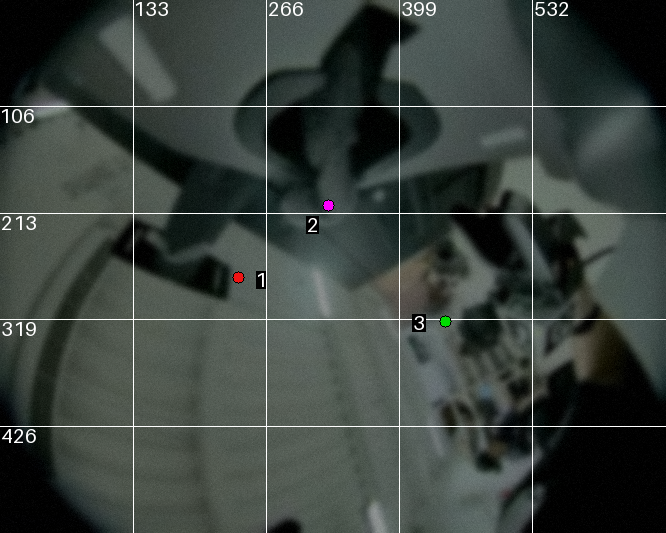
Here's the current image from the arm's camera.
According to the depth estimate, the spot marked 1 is 64 inches from the camera.
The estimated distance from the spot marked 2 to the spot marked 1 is 73 inches.
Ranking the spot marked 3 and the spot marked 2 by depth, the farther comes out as the spot marked 3.
